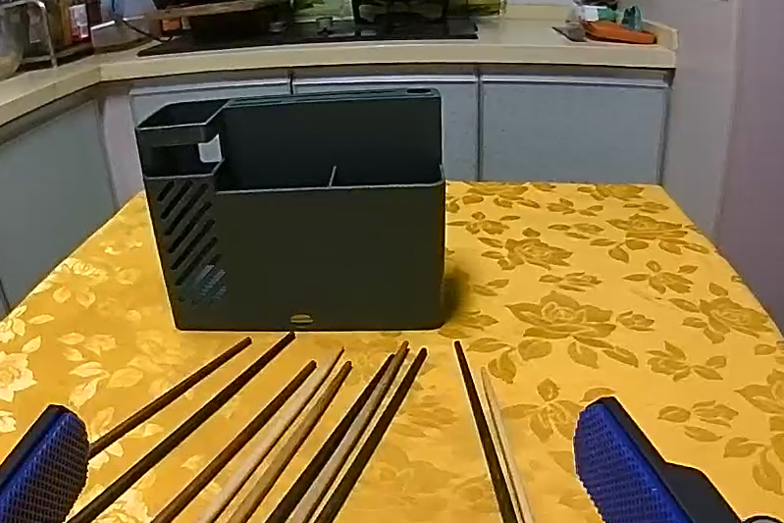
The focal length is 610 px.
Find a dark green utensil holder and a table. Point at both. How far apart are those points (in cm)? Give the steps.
Dark green utensil holder: pixel (306, 213), depth ≈ 38.5 cm
Table: pixel (631, 306), depth ≈ 44.2 cm
Gap across the image ≈ 26.5 cm
Depth gap = 44.2 - 38.5 = 5.7 cm
Distance = √(gap across the image² + depth gap²) = √(26.5² + 5.7²) = 27.1 cm
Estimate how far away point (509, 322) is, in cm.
44.1
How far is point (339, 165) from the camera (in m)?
0.416
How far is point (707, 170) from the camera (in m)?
0.872
